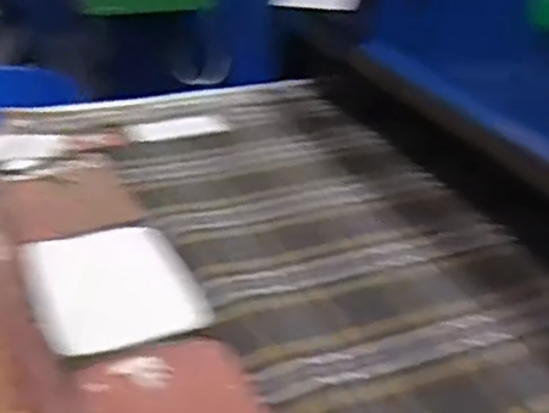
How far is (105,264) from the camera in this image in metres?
0.74

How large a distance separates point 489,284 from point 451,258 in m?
0.05

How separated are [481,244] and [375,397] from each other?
0.907 feet

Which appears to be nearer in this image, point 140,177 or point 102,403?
point 102,403

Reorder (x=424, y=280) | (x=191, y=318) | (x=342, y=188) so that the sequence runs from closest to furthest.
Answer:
1. (x=191, y=318)
2. (x=424, y=280)
3. (x=342, y=188)

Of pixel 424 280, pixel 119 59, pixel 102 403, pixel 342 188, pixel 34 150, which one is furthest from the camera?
pixel 119 59

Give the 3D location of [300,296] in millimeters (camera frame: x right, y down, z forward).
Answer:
(24, 84, 723)

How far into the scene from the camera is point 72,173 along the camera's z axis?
0.94 m

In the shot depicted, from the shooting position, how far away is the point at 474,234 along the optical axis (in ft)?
2.75

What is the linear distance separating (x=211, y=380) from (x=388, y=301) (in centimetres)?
19.2

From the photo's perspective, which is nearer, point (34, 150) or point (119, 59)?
point (34, 150)

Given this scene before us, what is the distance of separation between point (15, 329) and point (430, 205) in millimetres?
465

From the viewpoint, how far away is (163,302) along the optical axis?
691 mm

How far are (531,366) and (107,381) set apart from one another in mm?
341

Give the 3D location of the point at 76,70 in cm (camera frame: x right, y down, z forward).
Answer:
(-60.5, -41.5, 236.7)

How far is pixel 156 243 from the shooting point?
79.1 centimetres

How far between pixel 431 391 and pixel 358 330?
0.09 meters

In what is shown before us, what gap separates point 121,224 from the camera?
834 mm

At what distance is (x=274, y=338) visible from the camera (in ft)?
2.19

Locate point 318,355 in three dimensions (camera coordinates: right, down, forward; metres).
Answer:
(0.036, 0.123, 0.644)

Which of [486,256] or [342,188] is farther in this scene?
[342,188]

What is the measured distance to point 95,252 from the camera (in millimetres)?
759

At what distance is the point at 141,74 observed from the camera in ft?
7.61
